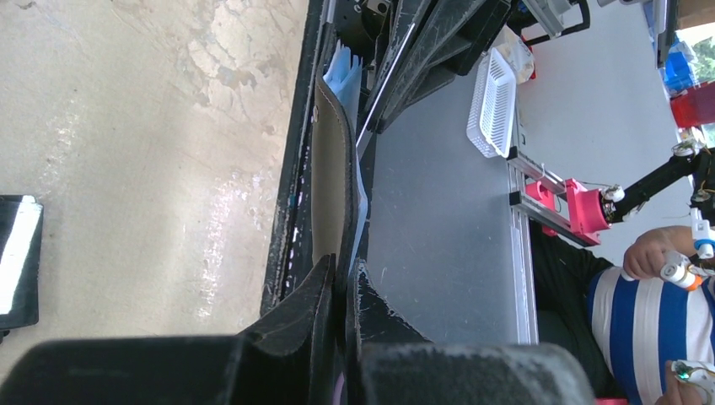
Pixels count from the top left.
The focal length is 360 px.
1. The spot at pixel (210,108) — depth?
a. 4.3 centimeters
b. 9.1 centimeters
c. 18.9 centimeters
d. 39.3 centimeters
d
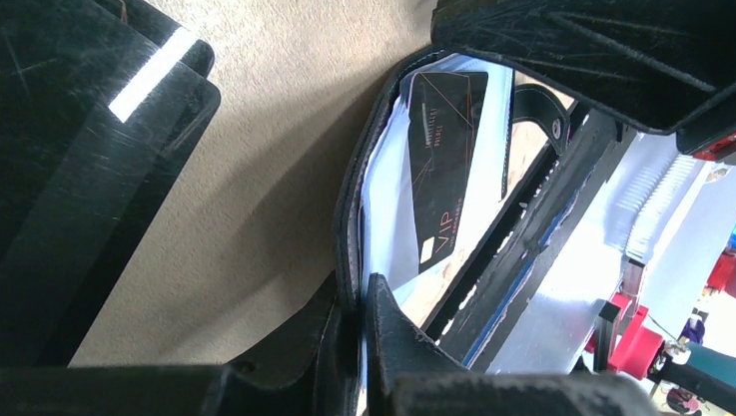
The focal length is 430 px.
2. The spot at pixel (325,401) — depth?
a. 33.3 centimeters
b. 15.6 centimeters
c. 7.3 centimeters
c
